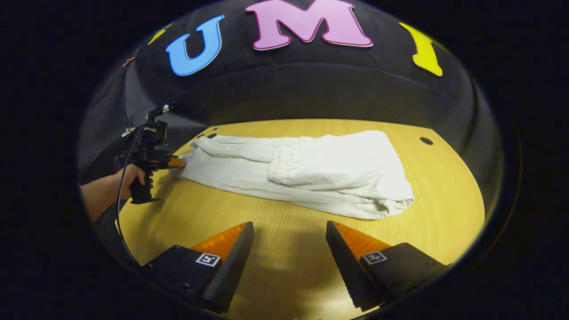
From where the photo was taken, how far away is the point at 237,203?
258 millimetres

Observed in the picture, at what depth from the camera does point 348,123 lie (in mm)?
471

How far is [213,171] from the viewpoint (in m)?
0.335

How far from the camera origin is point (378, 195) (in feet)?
0.613

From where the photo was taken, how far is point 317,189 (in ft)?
0.773

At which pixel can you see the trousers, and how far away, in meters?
(311, 174), 0.245 meters

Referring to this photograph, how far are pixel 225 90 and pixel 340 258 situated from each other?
25.83 inches

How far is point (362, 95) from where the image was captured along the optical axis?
384 millimetres

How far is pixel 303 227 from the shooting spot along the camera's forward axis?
198mm

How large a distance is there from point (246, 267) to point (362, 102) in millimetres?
592

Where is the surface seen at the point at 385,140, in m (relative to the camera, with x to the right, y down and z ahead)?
(0.234, -0.062, 0.272)

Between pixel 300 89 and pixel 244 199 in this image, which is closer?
pixel 244 199

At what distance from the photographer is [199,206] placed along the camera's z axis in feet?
0.845

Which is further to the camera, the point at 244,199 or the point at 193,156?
the point at 193,156

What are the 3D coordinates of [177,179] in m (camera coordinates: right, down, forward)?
(-0.338, 0.056, 0.349)

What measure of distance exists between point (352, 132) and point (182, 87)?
0.798 meters

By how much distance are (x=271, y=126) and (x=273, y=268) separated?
0.510 meters

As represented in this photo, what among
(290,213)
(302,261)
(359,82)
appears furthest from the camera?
(359,82)

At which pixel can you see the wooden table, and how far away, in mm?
[289, 266], 147 mm
